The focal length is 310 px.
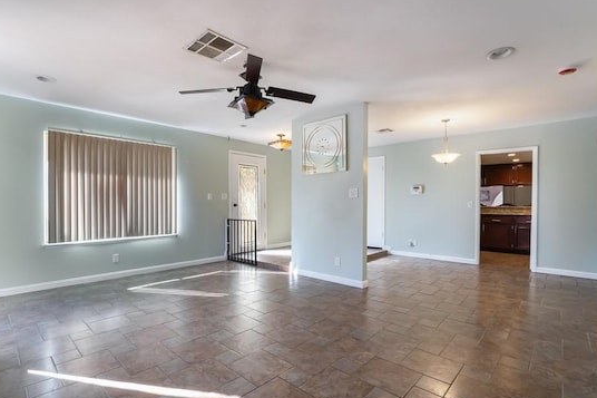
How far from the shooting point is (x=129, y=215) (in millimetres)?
4794

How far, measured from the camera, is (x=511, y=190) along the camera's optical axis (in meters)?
8.40

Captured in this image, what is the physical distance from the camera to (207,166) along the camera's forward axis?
590 cm

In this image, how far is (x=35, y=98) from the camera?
3.82m

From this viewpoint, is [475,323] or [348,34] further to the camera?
[475,323]

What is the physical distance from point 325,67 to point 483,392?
9.61ft

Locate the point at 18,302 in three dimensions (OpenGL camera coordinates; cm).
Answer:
(-337, -124, -343)

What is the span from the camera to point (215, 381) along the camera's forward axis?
2.03m

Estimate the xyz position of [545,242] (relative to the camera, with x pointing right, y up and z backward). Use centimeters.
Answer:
(416, -74, -544)

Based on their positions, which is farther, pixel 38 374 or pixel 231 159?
pixel 231 159

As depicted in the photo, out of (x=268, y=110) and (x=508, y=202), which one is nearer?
(x=268, y=110)

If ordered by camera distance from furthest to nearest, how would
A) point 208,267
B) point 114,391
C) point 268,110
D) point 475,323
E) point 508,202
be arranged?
point 508,202 > point 208,267 > point 268,110 > point 475,323 > point 114,391

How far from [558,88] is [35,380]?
5783mm

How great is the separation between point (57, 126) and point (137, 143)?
3.54 feet

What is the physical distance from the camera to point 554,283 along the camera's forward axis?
15.6 feet

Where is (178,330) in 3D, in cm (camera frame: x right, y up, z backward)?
(-115, -126, -282)

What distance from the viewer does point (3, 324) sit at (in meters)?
2.81

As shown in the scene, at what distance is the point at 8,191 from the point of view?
369cm

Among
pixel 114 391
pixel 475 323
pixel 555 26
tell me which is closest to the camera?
pixel 114 391

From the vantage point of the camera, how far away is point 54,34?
2353mm

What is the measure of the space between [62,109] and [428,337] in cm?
531

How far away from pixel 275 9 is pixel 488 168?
8203 mm

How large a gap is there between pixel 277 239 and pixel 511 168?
20.4 feet
